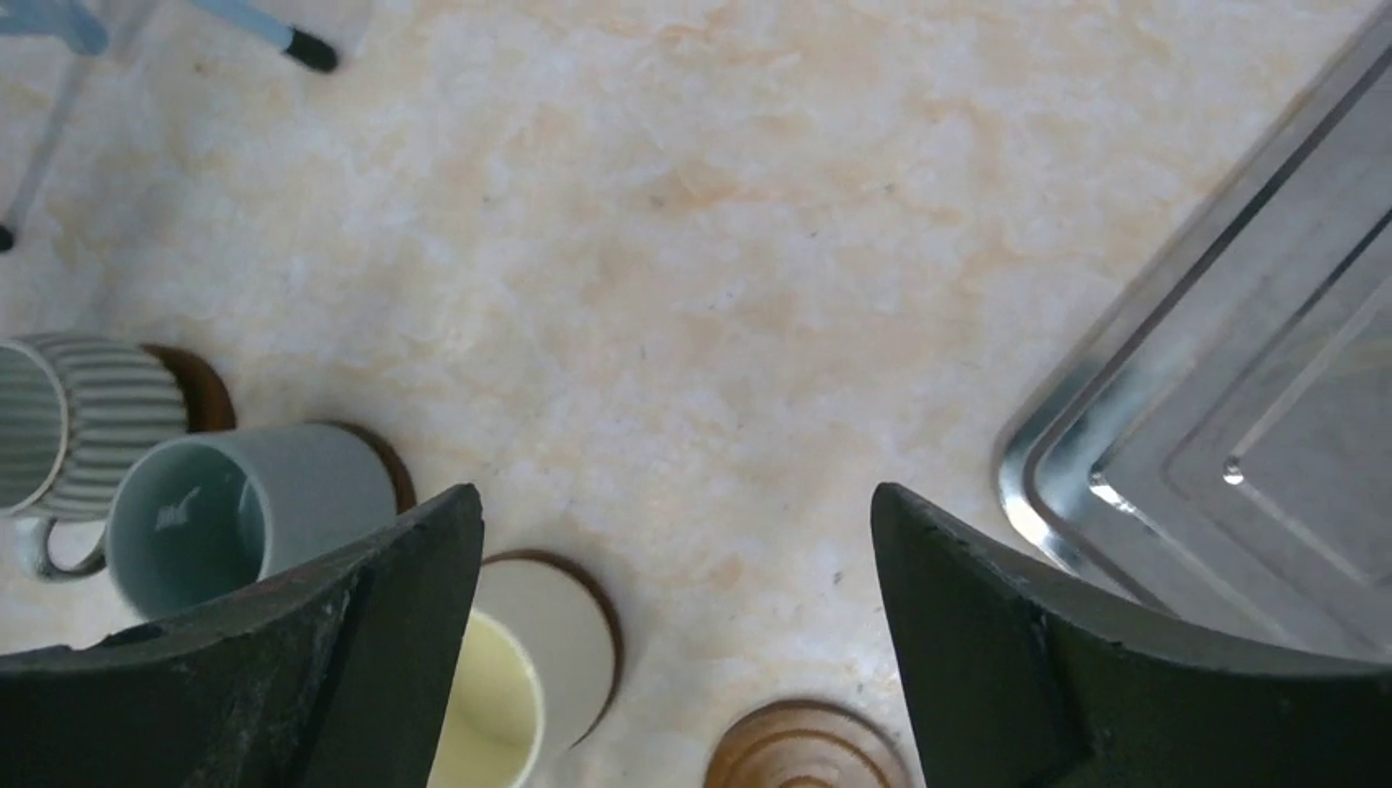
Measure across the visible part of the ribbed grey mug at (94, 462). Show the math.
Actual span ≈ 12.6 cm
Opposite edges: (94, 337), (94, 572)
Span in the image = 572 − 337 = 235 px
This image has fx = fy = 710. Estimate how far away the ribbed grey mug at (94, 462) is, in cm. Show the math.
Distance = focal length × actual span ÷ span in the image = 710 × 12.6 ÷ 235 = 38.1 cm
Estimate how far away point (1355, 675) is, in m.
0.043
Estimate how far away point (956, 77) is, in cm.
37.4
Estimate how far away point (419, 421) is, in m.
0.404
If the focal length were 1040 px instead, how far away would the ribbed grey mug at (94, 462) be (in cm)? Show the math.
Distance = focal length × actual span ÷ span in the image = 1040 × 12.6 ÷ 235 = 55.8 cm
